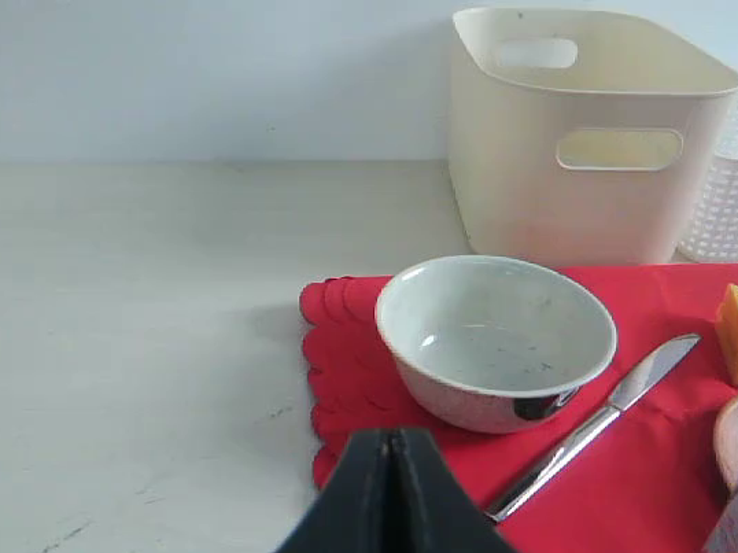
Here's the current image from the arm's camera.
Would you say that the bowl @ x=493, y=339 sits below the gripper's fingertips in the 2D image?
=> No.
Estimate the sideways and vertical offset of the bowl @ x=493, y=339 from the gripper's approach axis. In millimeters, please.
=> You'd move 64 millimeters to the right and 93 millimeters down.
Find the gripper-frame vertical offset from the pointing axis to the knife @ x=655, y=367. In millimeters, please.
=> It's 100 millimeters down.
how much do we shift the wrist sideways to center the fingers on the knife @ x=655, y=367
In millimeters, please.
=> It's 153 millimeters to the right.
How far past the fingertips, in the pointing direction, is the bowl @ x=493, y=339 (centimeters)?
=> Close to 27.0 centimeters.
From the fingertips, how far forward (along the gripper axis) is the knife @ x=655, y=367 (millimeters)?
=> The knife @ x=655, y=367 is 248 millimeters ahead.
